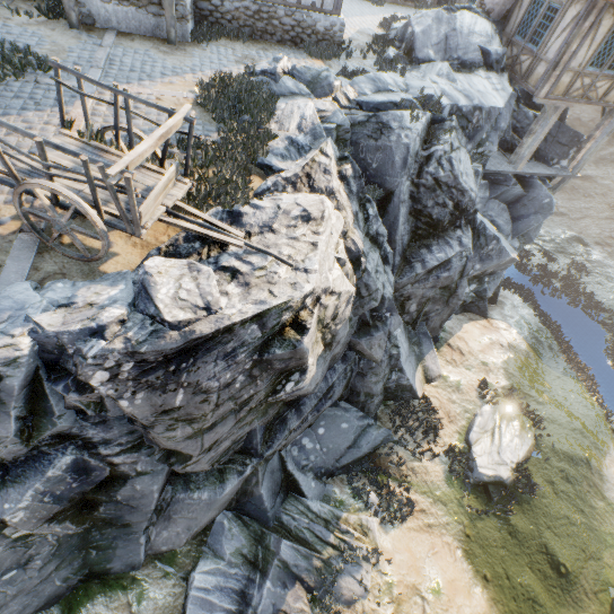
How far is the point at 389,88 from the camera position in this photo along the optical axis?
10.6 meters

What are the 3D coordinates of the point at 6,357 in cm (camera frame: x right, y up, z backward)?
(-325, -54, -383)

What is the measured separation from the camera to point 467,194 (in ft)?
39.0

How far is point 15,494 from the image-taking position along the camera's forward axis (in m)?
4.67

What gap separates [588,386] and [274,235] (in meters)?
19.0

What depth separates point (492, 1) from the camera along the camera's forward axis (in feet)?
47.5

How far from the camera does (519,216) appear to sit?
17.9 m

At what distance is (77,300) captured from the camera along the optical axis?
4350 millimetres

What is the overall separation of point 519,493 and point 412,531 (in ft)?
14.6

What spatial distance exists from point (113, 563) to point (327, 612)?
5.05 meters

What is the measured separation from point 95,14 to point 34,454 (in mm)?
11821

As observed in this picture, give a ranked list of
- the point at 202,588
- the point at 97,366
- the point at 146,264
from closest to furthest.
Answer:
1. the point at 97,366
2. the point at 146,264
3. the point at 202,588

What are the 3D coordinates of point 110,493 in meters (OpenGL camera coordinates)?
(-3.20, -3.02, -5.85)

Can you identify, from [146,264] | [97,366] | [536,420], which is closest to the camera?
[97,366]

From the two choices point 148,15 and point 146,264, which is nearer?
point 146,264

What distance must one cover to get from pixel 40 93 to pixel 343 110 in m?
7.08

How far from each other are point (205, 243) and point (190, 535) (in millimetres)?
6532

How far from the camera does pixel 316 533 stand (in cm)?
943

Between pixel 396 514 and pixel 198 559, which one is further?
pixel 396 514

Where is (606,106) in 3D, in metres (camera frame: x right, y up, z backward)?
(11.86, 7.96, -14.44)

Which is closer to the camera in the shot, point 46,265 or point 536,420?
point 46,265

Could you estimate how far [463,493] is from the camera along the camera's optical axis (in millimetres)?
11874

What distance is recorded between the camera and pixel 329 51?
1224 centimetres
